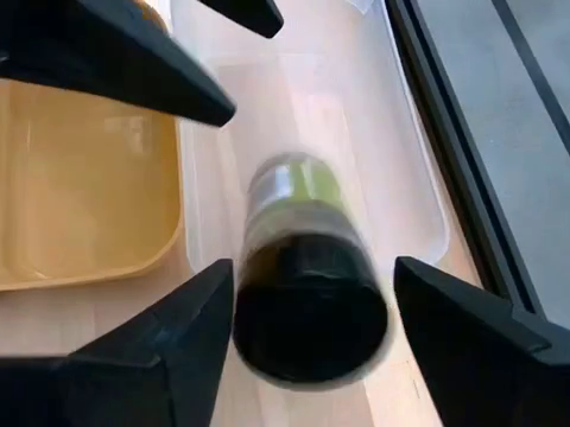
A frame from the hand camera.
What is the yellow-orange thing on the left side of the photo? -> It is a plastic bin or tray with rounded corners.
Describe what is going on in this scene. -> Black gripper fingers surround a blurry jar-like container with a dark round end and some green on its side. Behind it, a clear plastic bin and a yellow-orange bin sit on a light wooden surface. A black rail and a grey surface run along the right side.
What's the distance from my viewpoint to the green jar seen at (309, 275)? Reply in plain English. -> The depth is 3.9 inches.
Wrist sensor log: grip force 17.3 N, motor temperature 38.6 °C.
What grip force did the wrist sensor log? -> 17.3 N
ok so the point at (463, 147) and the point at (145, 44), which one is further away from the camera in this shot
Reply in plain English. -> The point at (463, 147).
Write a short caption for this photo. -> A robot gripper with a small container above plastic bins on a wooden table.
